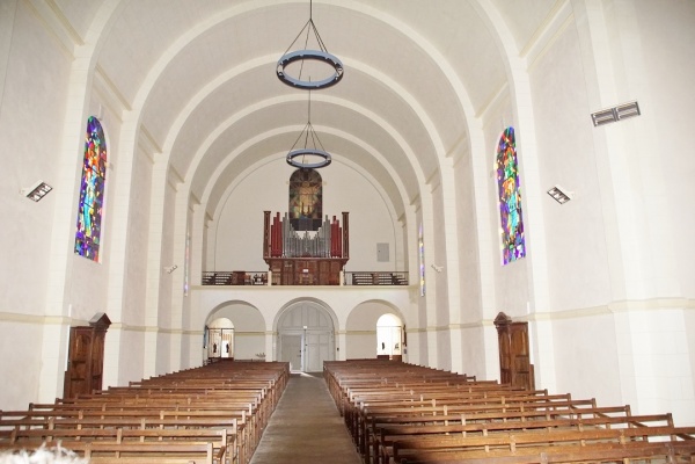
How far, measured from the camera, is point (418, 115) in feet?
54.4

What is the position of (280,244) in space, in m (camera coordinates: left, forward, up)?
(3.06, 23.31, -0.56)

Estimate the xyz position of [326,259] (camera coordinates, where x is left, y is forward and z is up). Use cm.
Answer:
(98, 2309, -124)

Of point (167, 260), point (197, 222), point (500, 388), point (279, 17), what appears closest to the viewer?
point (500, 388)

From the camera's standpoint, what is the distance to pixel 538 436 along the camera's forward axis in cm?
463

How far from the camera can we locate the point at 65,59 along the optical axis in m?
9.87

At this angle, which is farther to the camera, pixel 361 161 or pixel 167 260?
pixel 361 161

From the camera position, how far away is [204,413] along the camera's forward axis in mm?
6395

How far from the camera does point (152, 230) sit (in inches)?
608

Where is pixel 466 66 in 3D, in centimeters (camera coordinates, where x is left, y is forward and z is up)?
(-314, 1339, 436)

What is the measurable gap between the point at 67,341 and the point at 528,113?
10.3m

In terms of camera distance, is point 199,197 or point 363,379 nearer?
point 363,379

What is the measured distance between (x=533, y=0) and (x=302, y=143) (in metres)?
15.8

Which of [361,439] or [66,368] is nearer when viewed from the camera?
[361,439]

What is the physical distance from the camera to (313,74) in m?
17.8

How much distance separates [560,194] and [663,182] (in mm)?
2152

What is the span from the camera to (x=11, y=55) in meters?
8.02

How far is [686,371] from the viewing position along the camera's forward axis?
667 centimetres

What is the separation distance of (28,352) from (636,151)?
1022cm

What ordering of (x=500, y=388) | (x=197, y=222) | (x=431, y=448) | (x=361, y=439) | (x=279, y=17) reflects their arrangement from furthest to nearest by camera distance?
(x=197, y=222) > (x=279, y=17) > (x=500, y=388) > (x=361, y=439) > (x=431, y=448)

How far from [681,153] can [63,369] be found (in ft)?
36.0

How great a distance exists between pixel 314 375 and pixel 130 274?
1217 centimetres

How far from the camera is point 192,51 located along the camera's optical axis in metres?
14.3
